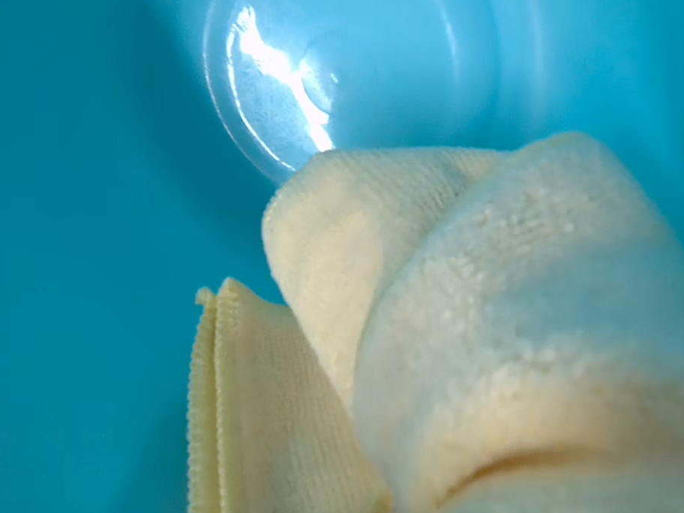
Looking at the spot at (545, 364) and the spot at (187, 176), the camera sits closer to the spot at (545, 364).
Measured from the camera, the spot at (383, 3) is 184 millimeters away.
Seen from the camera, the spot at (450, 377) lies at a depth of 75 millimeters.
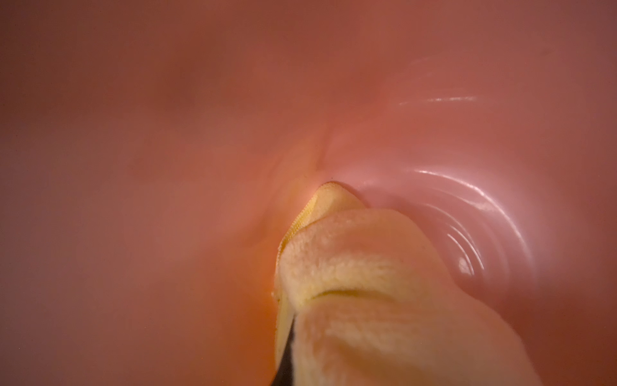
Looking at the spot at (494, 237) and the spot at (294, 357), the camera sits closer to the spot at (294, 357).
